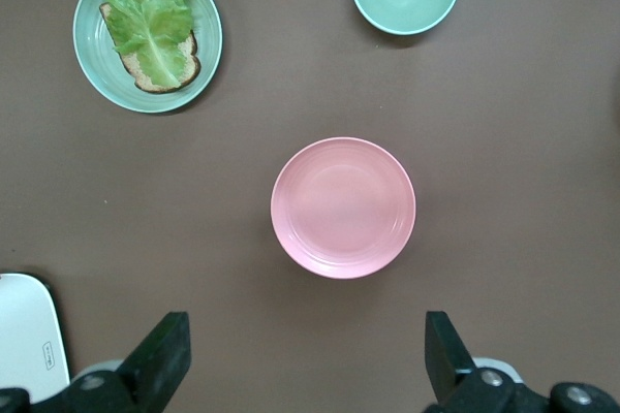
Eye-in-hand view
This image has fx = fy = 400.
Question: Would the gripper still be short of the pink dish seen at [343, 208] after advancing 200 millimetres in the direction it points? (Y/N)
Answer: Y

Question: To grab the pink dish, do I steer left or right?
Answer: Right

